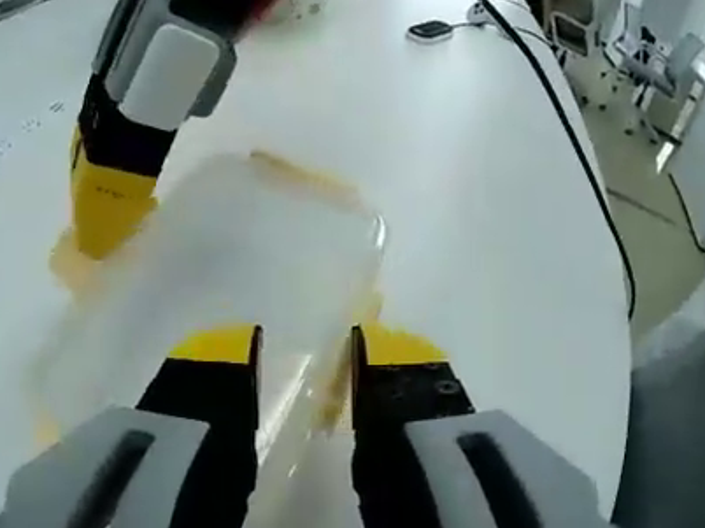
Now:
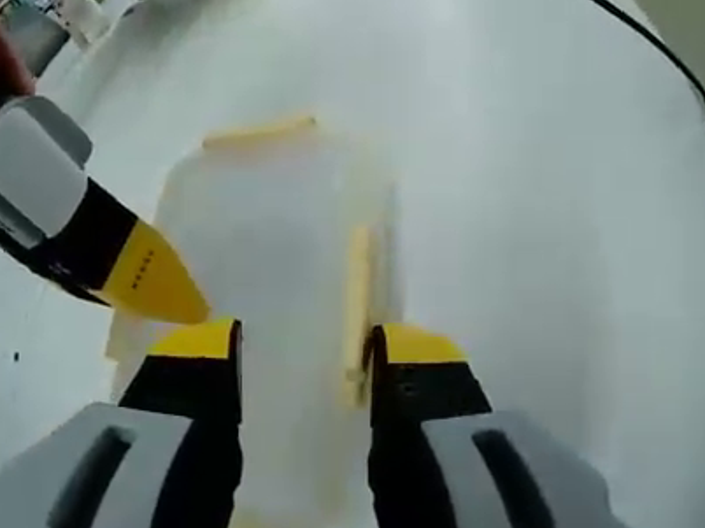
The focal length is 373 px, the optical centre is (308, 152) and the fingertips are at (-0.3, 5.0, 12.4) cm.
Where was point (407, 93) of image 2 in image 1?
[413, 201]
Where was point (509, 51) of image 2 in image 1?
[504, 209]
